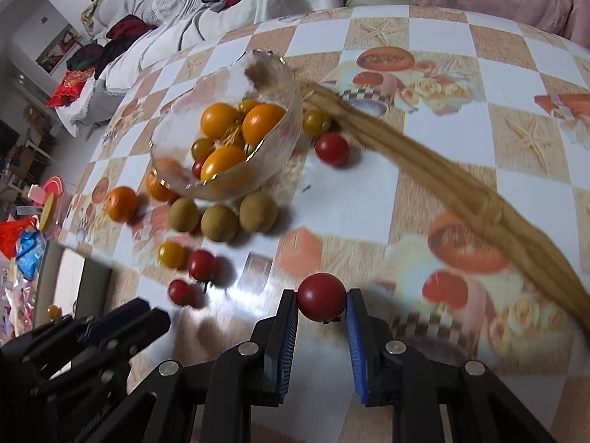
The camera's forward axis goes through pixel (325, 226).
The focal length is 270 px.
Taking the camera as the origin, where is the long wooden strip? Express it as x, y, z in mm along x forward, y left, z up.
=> (127, -95, 9)
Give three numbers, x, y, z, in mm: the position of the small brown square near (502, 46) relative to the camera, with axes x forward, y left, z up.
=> (167, -181, 183)
